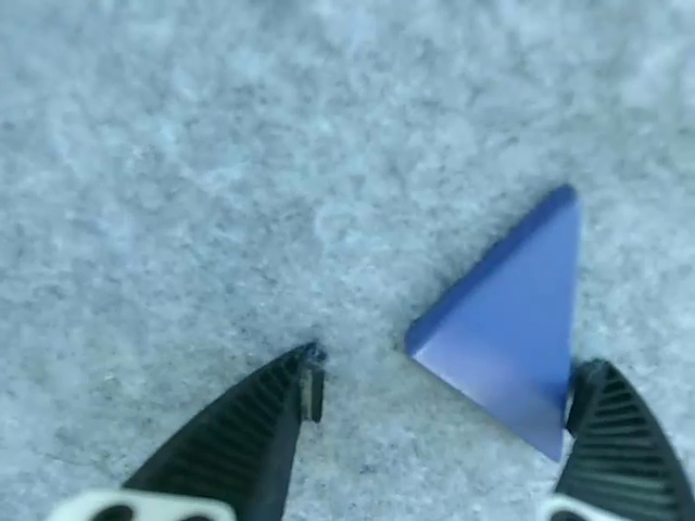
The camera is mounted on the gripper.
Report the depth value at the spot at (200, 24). 8.6 cm.
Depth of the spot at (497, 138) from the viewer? 9.2 cm.
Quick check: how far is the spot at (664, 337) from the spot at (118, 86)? 12.2 cm.
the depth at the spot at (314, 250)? 10.3 cm.
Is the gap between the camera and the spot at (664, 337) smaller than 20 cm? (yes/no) Yes.
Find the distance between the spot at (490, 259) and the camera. 9.9 cm.
